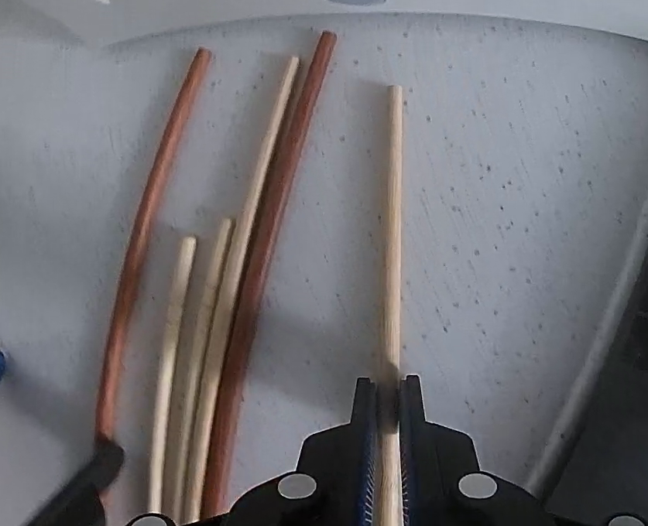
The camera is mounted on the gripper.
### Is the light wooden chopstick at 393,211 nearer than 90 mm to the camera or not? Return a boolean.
False

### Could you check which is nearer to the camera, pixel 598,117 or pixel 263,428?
In the comparison between pixel 598,117 and pixel 263,428, the closer to the camera is pixel 598,117.

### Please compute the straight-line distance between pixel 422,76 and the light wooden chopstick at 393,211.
The distance from pixel 422,76 to the light wooden chopstick at 393,211 is 45 mm.

